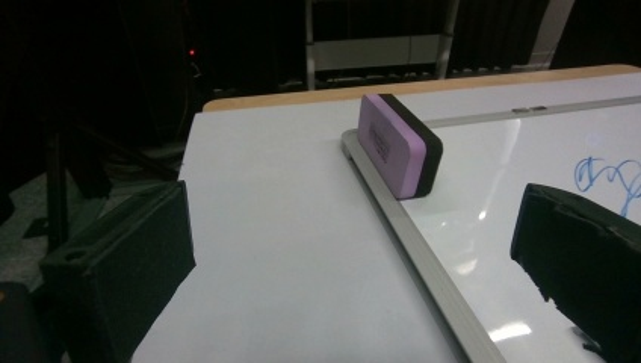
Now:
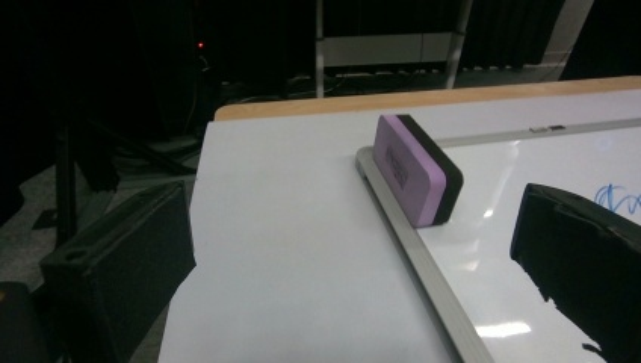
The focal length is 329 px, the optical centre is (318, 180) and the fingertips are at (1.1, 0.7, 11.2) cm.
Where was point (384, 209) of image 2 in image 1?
[369, 185]
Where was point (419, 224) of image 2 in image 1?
[402, 195]
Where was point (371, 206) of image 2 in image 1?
[356, 184]
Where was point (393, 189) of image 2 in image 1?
[377, 165]
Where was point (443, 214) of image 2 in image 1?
[426, 184]
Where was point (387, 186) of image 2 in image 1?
[371, 163]
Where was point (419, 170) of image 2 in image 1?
[399, 140]
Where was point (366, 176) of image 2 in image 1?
[351, 156]
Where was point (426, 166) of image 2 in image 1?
[406, 136]
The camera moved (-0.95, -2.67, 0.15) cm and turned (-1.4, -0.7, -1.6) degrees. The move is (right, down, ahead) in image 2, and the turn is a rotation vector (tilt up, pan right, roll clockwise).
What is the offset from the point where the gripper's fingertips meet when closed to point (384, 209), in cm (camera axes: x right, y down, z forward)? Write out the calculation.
Match in image 1: (369, 185)
Lens distortion: small
Without the rotation = (369, 185) rotated by (1.4, 0.7, 1.6) degrees = (373, 178)
Shift in y = 178 - 209 = -31 px
Pixels from centre = 178 - 180 = -2 px
Depth = (focal length * move down - pixels from centre * move ahead) / shift = (329 * (-2.67) - (-2) * 0.15) / (-31) = (-878.43 - (-0.3)) / (-31) = -878.13 / (-31) = 28.3 cm
Right of the camera = (x - centre x) * depth / focal length = (384 - 318) * 28.3 / 329 = 5.7 cm
Down from the camera = (y - centre y) * depth / focal length = (209 - 180) * 28.3 / 329 = 2.5 cm
Offset = (right, down, depth) - fingertips = (5.7, 2.5, 28.3) - (1.1, 0.7, 11.2) = (4.6, 1.8, 17.1) cm
Would closing now pinch that exact spot? no
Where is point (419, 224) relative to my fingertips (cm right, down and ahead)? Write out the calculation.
Match in image 1: (402, 195)
Lens distortion: small
Without the rotation = (402, 195) rotated by (1.4, 0.7, 1.6) degrees = (406, 189)
Shift in y = 189 - 224 = -35 px
Pixels from centre = 189 - 180 = 9 px
Depth = (focal length * move down - pixels from centre * move ahead) / shift = (329 * (-2.67) - 9 * 0.15) / (-35) = (-878.43 - 1.35) / (-35) = -879.78 / (-35) = 25.1 cm
Right of the camera = (x - centre x) * depth / focal length = (419 - 318) * 25.1 / 329 = 7.7 cm
Down from the camera = (y - centre y) * depth / focal length = (224 - 180) * 25.1 / 329 = 3.4 cm
Offset = (right, down, depth) - fingertips = (7.7, 3.4, 25.1) - (1.1, 0.7, 11.2) = (6.6, 2.7, 13.9) cm
Would closing now pinch that exact spot? no
